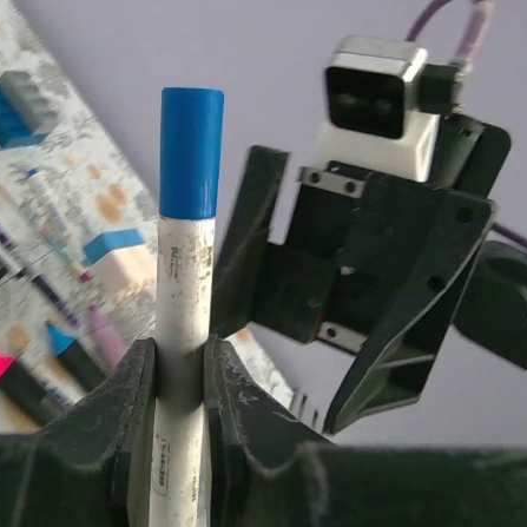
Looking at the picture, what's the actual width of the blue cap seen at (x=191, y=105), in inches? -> 0.6 inches
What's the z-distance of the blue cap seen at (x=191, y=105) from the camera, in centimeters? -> 11.8 centimeters
